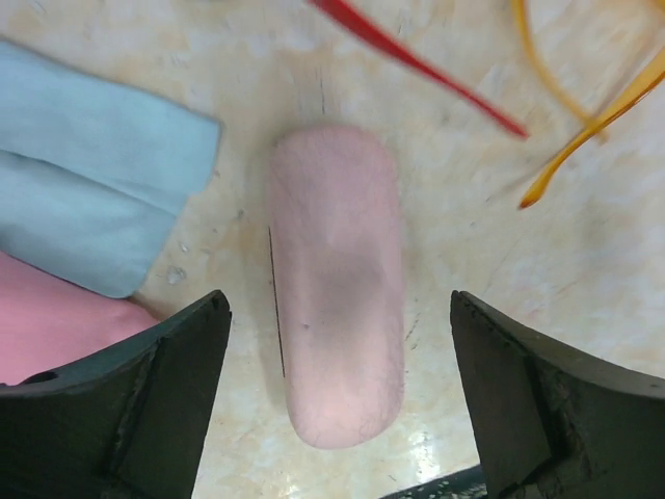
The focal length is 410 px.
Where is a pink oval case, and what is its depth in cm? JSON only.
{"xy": [336, 241], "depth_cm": 17.8}
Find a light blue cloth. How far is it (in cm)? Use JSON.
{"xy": [105, 160], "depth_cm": 18.4}
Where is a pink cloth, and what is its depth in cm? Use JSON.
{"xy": [56, 322], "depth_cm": 17.4}
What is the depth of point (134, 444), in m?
0.082
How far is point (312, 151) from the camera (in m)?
0.179
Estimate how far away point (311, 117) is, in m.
0.204
